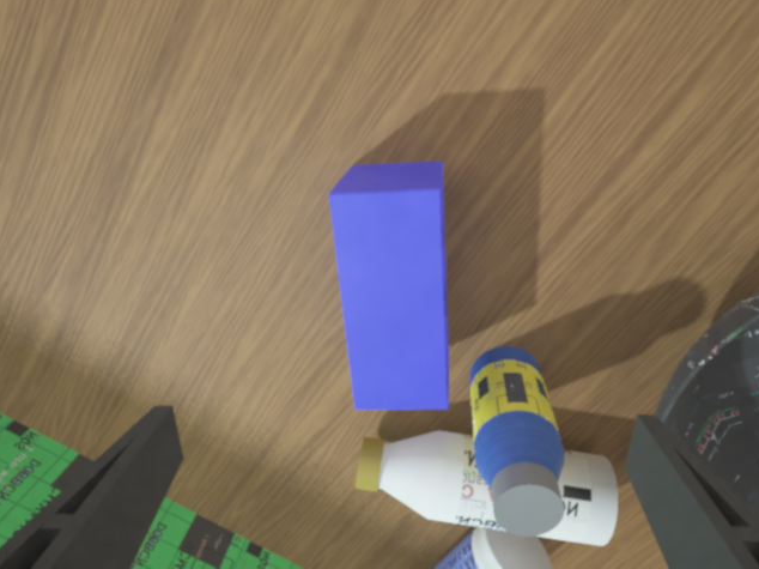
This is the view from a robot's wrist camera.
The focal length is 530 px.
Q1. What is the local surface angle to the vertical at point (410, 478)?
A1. Around 53 deg.

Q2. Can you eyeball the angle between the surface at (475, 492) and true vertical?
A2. Around 62 deg.

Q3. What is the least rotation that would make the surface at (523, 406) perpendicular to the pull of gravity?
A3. Around 90 deg.

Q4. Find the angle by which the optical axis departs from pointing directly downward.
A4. Around 25 deg.

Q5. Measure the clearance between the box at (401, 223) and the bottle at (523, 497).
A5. Around 0.7 inches.

